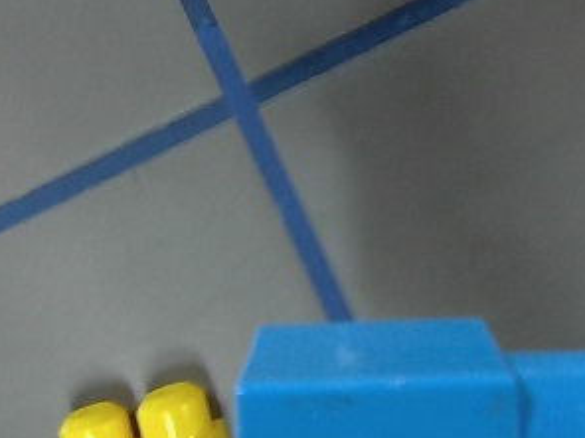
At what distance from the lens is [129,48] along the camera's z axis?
0.38m

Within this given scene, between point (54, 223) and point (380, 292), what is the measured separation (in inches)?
5.39

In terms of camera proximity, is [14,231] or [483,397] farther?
[14,231]

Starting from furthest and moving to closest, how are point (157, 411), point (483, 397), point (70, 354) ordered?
point (70, 354) > point (157, 411) > point (483, 397)

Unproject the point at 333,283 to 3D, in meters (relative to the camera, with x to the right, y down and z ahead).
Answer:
(0.017, 0.027, 0.382)

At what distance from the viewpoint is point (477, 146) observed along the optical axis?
37.2cm

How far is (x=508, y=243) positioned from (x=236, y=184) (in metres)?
0.12

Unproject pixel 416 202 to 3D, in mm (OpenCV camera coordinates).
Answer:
(51, -7, 376)

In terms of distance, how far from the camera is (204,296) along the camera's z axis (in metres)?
0.39

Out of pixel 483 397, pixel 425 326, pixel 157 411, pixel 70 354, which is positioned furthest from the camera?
pixel 70 354

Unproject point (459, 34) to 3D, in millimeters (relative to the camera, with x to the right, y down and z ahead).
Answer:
(68, -76, 368)

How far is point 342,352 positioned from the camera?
0.14 meters

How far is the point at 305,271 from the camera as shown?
0.38 meters

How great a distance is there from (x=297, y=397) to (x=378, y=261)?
0.851ft

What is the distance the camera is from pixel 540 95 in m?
0.37

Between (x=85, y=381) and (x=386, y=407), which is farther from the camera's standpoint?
(x=85, y=381)

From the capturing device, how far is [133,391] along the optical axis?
1.289 feet

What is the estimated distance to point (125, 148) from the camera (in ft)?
1.25

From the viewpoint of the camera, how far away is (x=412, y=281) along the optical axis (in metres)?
0.38

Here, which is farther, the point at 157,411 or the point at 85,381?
the point at 85,381

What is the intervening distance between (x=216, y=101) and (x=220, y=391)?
12.0cm

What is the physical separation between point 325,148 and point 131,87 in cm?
8.3

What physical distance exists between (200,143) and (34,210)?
7.3cm
